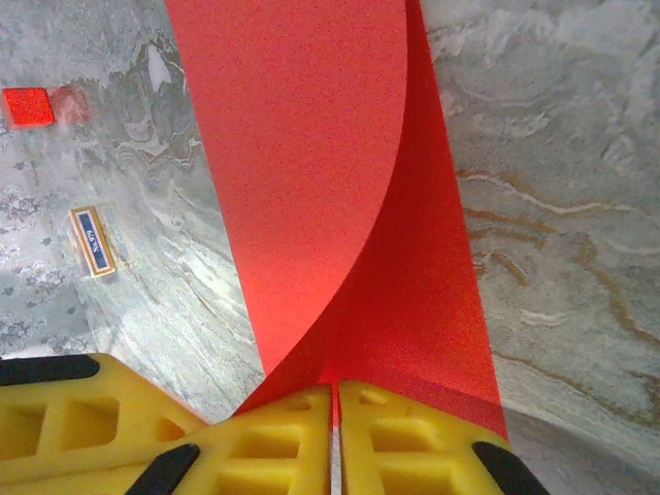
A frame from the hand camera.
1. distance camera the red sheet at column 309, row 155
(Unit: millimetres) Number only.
110
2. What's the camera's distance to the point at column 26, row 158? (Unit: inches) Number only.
23.1
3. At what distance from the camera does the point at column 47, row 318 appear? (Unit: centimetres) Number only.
62.0
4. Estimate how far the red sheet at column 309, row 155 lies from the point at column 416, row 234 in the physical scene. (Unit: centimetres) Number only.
3.9
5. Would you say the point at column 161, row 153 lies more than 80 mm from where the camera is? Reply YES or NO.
YES.
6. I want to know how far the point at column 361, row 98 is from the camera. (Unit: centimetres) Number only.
9.2
